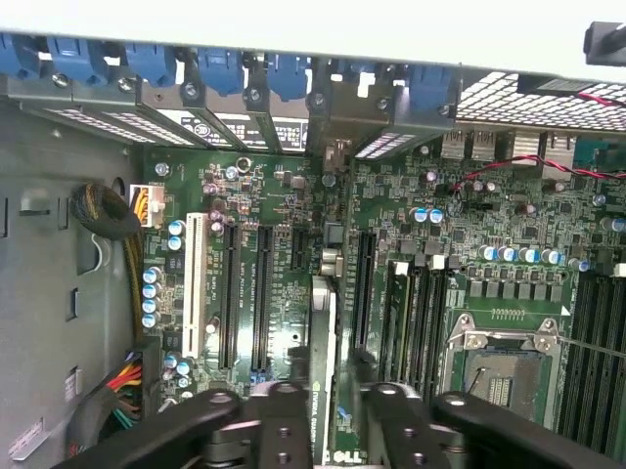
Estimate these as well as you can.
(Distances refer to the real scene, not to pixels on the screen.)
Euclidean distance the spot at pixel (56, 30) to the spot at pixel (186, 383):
21 centimeters
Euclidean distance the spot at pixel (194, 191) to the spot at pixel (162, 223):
3 centimeters
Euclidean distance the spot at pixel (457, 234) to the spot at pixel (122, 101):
19 centimeters
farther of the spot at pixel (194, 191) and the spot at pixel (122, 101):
the spot at pixel (194, 191)
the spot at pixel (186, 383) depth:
24 centimeters
